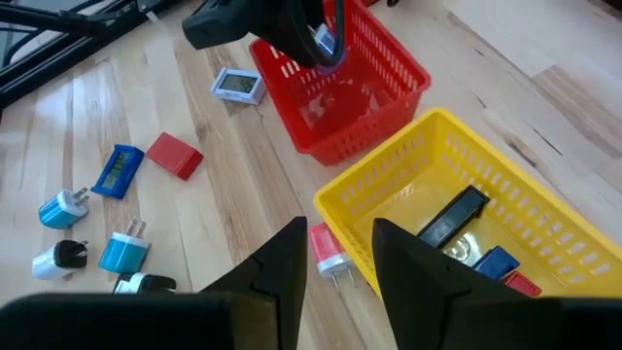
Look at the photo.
Answer left or right: which side of the flat black bar is the hand on in the photo?
Left.
In the wrist camera image, does the small red-and-white plug charger need to be moved right or left to be at the small blue block at (494, 262)?
Right.
